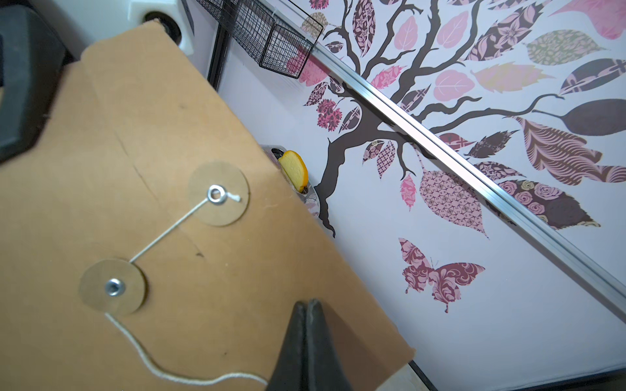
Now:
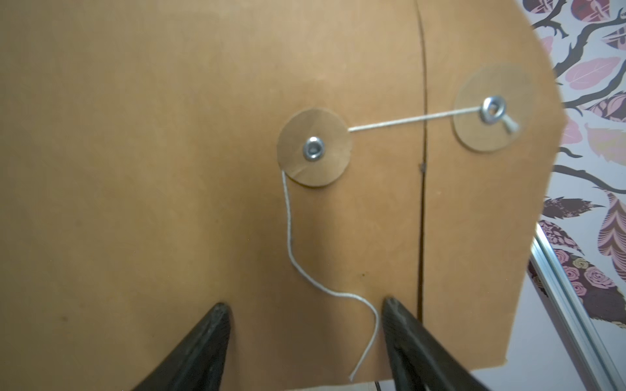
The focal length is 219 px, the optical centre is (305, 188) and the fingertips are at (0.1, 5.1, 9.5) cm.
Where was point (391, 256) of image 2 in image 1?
[236, 326]
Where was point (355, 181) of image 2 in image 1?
[162, 290]
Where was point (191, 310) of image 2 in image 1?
out of view
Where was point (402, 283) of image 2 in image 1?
[265, 342]
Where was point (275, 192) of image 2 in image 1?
[112, 330]
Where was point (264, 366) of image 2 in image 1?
out of view
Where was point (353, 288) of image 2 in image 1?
[226, 368]
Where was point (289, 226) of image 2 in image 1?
[139, 349]
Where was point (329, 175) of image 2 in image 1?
[138, 298]
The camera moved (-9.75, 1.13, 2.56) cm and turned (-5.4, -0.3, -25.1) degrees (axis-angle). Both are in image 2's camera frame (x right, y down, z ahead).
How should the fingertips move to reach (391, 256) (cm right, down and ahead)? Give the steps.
In image 1: (236, 326)
Lens distortion: small
Corrected for the turn = (236, 326) rotated by (5.4, 0.3, 25.1) degrees = (195, 260)
Shift in x = 195 - 391 = -196 px
Pixels from centre = 195 - 305 = -110 px
Depth = (focal length · move right - pixels from centre · move ahead) / shift = (219 · (-9.75) - (-110) · 2.56) / (-196) = (-2135.25 - (-281.6)) / (-196) = -1853.65 / (-196) = 9.5 cm
Right of the camera ≈ 3.7 cm
Down from the camera ≈ 2.7 cm
From the fingertips = (right, down, depth) - fingertips = (3.7, 2.7, 9.5) - (0.1, 5.1, 9.5) = (3.6, -2.4, 0.0) cm
Between the fingers? no
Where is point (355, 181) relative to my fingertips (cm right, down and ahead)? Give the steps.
In image 1: (162, 290)
Lens distortion: small
Corrected for the turn = (162, 290) rotated by (5.4, 0.3, 25.1) degrees = (143, 199)
Shift in x = 143 - 355 = -212 px
Pixels from centre = 143 - 305 = -162 px
Depth = (focal length · move right - pixels from centre · move ahead) / shift = (219 · (-9.75) - (-162) · 2.56) / (-212) = (-2135.25 - (-414.72)) / (-212) = -1720.53 / (-212) = 8.1 cm
Right of the camera = (x - centre x) · depth / focal length = (355 - 305) · 8.1 / 219 = 1.8 cm
Down from the camera = (y - centre y) · depth / focal length = (181 - 188) · 8.1 / 219 = -0.3 cm
From the fingertips = (right, down, depth) - fingertips = (1.8, -0.3, 8.1) - (0.1, 5.1, 9.5) = (1.7, -5.4, -1.4) cm
Between the fingers? no
